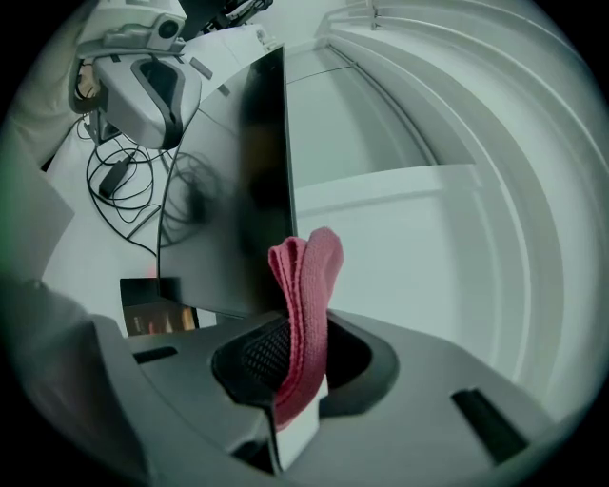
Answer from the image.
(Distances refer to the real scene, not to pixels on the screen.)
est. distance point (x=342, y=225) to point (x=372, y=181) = 170 millimetres.
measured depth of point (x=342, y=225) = 433 millimetres.
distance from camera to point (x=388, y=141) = 626 millimetres.
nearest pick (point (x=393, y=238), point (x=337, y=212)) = Point (x=393, y=238).
